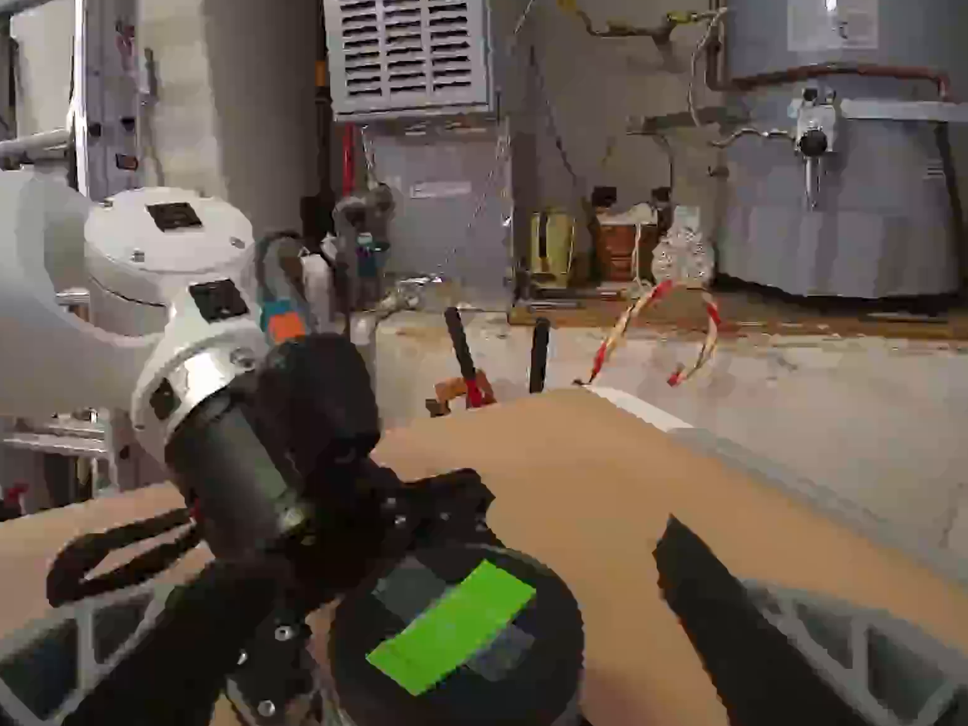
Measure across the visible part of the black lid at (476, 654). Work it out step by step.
Physical size ~ 6.9 cm
Endpoints: (329, 654), (582, 654)
Size in the image = 582 - 329 = 253 px
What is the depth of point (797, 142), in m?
1.18
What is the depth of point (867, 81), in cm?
112.6
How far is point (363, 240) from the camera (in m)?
1.55
